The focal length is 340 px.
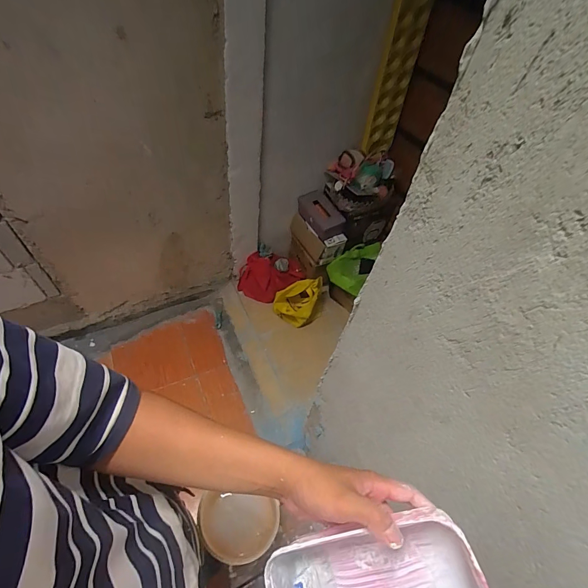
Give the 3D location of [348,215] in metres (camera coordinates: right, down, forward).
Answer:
(0.236, -0.349, 1.534)

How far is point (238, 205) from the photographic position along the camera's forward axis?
1.538 m

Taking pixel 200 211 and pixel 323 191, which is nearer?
pixel 200 211

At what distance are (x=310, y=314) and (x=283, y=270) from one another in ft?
0.983

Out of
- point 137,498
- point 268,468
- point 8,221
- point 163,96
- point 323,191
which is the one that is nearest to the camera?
point 268,468

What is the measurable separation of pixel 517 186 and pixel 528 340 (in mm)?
169

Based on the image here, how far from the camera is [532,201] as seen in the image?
35.6cm

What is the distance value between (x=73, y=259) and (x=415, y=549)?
1437mm

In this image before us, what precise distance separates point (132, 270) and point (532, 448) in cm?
152.3

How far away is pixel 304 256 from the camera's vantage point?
5.733ft

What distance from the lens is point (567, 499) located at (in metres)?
0.405

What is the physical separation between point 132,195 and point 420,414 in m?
1.280

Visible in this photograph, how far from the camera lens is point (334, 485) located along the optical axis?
32.0 cm

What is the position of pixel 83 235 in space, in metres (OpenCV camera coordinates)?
(-0.827, -0.229, 1.269)

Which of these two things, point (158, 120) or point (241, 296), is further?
point (241, 296)

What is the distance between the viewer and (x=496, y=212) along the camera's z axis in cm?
39.2

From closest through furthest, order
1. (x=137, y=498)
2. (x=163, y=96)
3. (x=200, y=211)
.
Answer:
(x=137, y=498) → (x=163, y=96) → (x=200, y=211)

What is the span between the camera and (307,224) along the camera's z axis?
5.394 feet

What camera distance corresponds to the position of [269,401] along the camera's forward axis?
1.447m

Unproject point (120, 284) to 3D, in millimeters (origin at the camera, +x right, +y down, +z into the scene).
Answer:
(-800, -44, 1493)

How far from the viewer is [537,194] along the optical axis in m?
0.350

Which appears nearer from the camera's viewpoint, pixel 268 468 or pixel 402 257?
pixel 268 468

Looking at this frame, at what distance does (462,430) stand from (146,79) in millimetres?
1041
